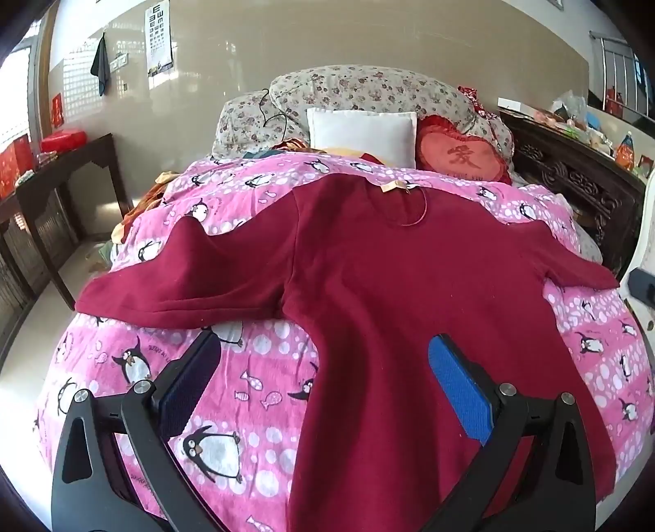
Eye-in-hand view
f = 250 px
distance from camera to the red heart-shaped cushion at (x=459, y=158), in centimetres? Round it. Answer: Estimated at 78 centimetres.
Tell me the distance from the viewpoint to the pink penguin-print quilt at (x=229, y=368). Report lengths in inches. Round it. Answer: That's 8 inches.
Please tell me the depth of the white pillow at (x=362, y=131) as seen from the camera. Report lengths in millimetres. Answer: I'd say 775 millimetres.
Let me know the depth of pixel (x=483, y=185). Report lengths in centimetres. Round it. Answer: 49 centimetres.
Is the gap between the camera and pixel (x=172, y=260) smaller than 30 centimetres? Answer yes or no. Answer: Yes.
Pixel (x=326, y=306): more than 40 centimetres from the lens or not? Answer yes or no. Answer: No.
